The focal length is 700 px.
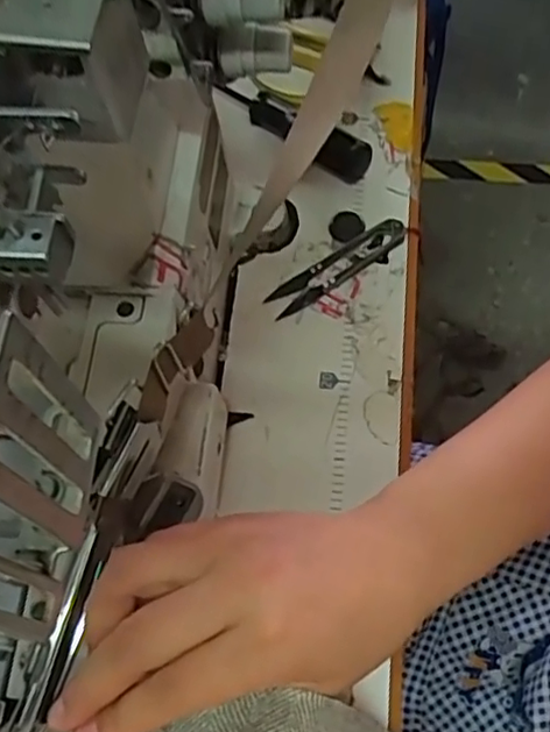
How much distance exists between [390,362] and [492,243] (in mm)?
981

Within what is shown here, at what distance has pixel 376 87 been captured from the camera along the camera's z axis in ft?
1.693

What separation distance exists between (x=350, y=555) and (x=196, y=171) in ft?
0.726

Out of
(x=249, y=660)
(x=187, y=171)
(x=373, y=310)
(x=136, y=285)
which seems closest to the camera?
(x=249, y=660)

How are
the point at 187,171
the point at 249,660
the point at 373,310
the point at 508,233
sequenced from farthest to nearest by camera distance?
the point at 508,233 → the point at 373,310 → the point at 187,171 → the point at 249,660

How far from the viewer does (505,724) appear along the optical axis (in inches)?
19.64

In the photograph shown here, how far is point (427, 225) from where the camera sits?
51.83 inches

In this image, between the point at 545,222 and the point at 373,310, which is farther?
the point at 545,222

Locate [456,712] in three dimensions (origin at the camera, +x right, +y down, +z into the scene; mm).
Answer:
(142, 274, 510)

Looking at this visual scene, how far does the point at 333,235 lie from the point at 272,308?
68 millimetres

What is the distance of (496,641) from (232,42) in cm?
43.5

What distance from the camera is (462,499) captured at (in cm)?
29.2

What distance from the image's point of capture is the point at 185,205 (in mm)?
379

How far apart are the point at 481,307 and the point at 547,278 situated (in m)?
0.154

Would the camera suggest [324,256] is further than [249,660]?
Yes

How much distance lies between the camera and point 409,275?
459 millimetres

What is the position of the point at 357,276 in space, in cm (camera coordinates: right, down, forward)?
(5.4, -5.7, 45.8)

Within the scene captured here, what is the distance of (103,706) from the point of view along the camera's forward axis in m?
0.249

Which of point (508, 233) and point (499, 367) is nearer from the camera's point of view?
point (499, 367)

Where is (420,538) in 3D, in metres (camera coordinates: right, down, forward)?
(0.061, 0.072, 0.282)

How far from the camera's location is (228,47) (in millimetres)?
323

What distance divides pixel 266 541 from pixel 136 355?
0.110 meters

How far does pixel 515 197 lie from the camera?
1.376m
